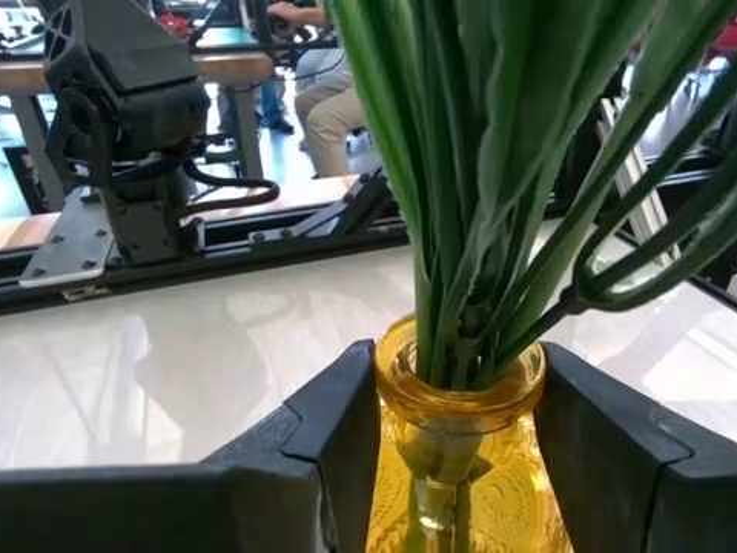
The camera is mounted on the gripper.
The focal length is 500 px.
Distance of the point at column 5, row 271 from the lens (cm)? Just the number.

38.6

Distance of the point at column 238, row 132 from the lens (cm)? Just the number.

152.1

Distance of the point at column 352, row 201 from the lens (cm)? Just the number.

39.2

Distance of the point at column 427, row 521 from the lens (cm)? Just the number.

10.3

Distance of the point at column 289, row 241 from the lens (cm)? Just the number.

39.0

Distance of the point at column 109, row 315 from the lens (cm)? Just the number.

35.1

